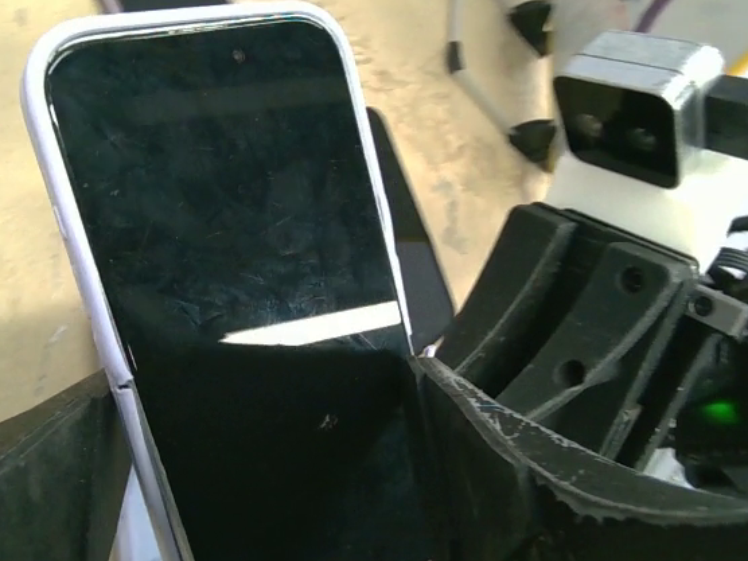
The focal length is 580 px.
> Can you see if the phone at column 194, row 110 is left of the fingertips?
yes
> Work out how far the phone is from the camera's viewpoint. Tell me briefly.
10.9 centimeters, roughly.
